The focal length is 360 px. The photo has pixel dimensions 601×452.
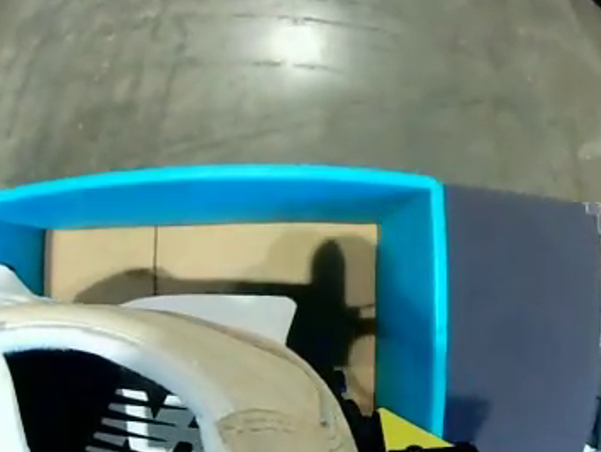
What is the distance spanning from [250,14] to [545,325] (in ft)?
4.779

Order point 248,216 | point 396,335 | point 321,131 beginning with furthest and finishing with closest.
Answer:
point 321,131
point 248,216
point 396,335

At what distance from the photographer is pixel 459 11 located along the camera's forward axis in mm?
1333

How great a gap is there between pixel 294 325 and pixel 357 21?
1368mm

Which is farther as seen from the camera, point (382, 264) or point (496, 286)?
point (496, 286)

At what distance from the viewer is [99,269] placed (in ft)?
1.047

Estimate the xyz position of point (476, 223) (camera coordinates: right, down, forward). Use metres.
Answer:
(0.186, -0.007, 0.350)

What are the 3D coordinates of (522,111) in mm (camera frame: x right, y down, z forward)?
(912, -530, 1262)

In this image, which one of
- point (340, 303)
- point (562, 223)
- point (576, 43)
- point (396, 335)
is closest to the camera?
point (396, 335)

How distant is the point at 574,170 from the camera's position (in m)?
1.238

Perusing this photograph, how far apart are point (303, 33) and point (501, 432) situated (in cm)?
140.4

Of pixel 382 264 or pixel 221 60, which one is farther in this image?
pixel 221 60

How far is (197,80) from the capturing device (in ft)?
4.009

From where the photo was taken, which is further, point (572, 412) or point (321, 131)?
point (321, 131)

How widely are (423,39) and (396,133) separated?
1.602ft

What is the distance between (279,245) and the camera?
0.328 meters

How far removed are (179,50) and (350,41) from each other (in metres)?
0.665

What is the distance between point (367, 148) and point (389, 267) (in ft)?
3.199

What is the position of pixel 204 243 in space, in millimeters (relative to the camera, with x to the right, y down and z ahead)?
(-90, 15, 327)

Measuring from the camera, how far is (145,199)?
9.17 inches

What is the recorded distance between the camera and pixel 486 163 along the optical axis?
3.982 ft

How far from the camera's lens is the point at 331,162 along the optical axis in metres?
1.187

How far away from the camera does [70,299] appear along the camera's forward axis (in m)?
0.313
